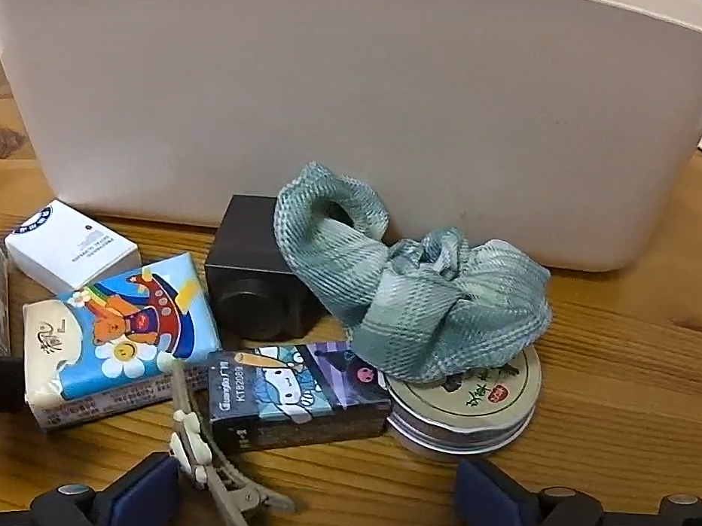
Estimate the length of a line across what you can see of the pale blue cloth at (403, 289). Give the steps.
True span ≈ 7.3 cm
Edge pixels: (276, 236), (530, 343)
Span in the image = sqrt((530 - 276)^2 + (343 - 236)^2) = 276 px
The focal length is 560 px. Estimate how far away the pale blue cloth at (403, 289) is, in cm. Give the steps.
Depth = focal length * true span / span in the image = 560 * 7.3 / 276 = 14.8 cm
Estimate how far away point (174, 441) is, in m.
0.15
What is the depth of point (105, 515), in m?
0.09
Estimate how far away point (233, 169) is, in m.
0.20
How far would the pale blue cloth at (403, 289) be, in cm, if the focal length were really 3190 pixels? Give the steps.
Depth = focal length * true span / span in the image = 3190 * 7.3 / 276 = 84.4 cm
